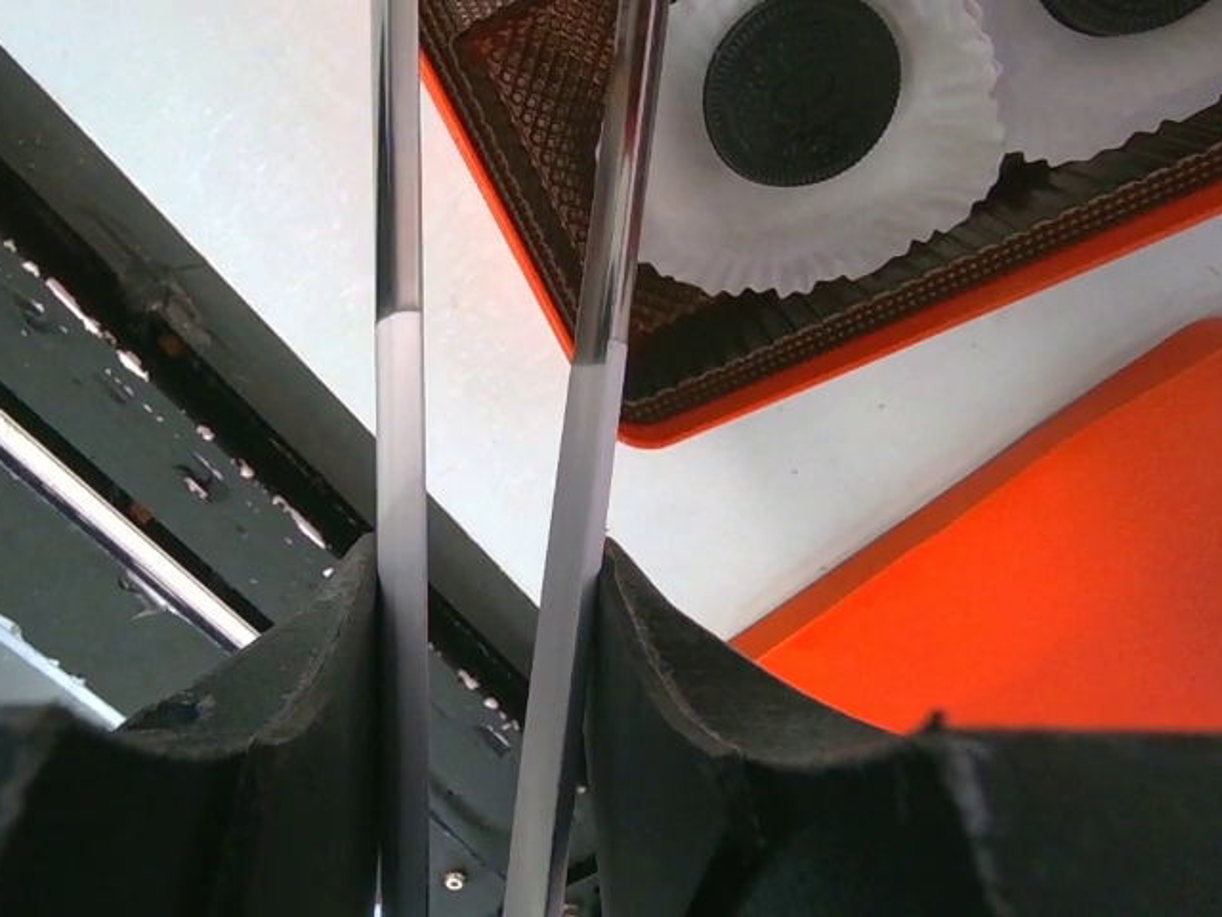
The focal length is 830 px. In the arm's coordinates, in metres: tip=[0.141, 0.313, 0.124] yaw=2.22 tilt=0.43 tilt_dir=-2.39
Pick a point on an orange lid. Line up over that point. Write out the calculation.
Orange lid: at (1074, 600)
Going straight down, the gripper lands at: (509, 346)
Error right in the image ~ 0.202 m
Error up in the image ~ -0.092 m
Image right, in the arm's axes = (cos(yaw), sin(yaw)) = (cos(2.22), sin(2.22)) = (-0.605, 0.797)
Image up, in the arm's axes = (-sin(yaw), cos(yaw)) = (-0.797, -0.605)
Move = error right * image right + error up * image up = 0.202 * (-0.605, 0.797) + (-0.092) * (-0.797, -0.605) = (-0.049, 0.217) m
Goal = tip + move = (0.141, 0.313) + (-0.049, 0.217) = (0.092, 0.530) m
Distance to move = sqrt((-0.049)**2 + 0.217**2) = 0.222 m
Lined up before the move (within 0.02 m)? 0.222 >= 0.02, so no
